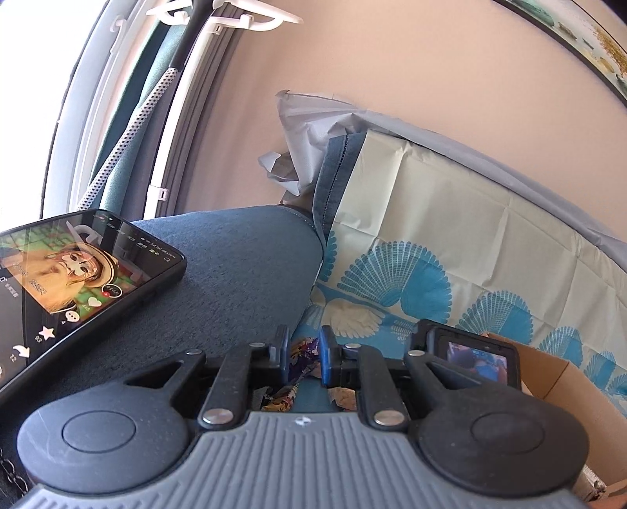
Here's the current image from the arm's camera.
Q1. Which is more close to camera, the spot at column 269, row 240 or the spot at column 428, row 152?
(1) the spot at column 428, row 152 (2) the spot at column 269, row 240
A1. (2) the spot at column 269, row 240

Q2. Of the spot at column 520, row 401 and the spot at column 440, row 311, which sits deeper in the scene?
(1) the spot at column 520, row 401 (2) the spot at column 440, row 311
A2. (2) the spot at column 440, row 311

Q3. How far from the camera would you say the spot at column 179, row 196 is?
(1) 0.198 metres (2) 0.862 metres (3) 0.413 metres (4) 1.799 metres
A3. (2) 0.862 metres

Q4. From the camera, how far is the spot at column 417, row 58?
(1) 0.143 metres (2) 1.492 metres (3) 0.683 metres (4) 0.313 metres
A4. (3) 0.683 metres

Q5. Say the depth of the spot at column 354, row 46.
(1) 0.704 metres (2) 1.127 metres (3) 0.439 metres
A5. (1) 0.704 metres

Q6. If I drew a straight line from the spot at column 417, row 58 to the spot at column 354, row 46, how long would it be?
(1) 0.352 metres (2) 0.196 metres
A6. (2) 0.196 metres

